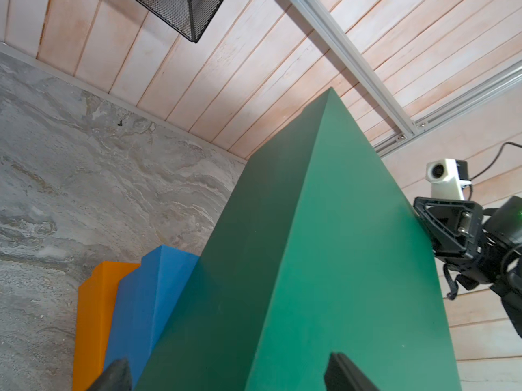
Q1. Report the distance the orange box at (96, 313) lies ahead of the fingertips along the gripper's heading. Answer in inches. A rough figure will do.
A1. 7 in more.

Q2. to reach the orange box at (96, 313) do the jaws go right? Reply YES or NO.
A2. NO

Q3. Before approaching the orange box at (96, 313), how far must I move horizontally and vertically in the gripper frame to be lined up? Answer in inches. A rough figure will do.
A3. Go 6 in to the left and 6 in down.

